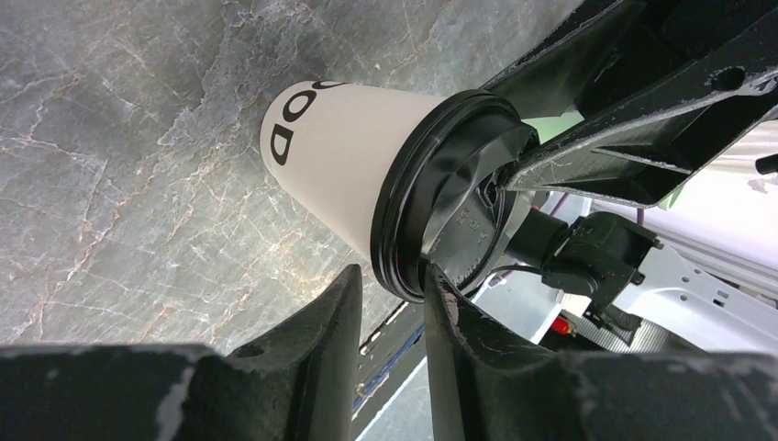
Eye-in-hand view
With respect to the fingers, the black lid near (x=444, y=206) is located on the right.
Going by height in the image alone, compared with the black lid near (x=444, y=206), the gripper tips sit lower.
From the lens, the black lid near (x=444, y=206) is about 13.1 centimetres away.
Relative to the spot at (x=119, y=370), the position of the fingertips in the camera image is higher.
